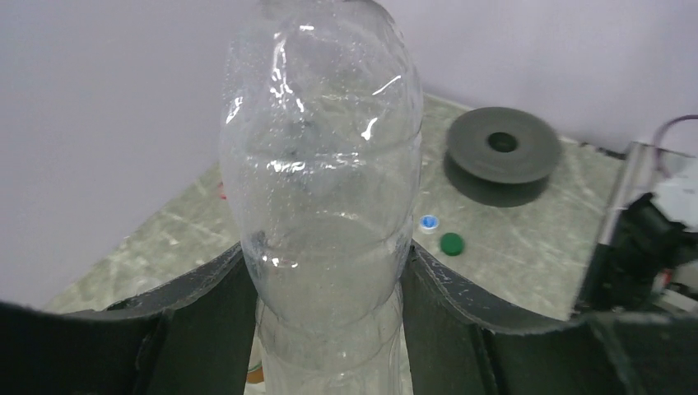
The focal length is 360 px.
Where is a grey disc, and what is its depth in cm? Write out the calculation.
Pixel: (504, 147)
Endpoints: (447, 138), (560, 152)
Size in the image = √((560 - 447)² + (152 - 138)²) = 114 px
True size ≈ 19.3 cm
Distance = focal length × true size / size in the image = 360 × 19.3 / 114 = 60.9 cm
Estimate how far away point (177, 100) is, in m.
0.65
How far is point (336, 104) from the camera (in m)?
0.13
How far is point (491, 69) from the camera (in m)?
0.76
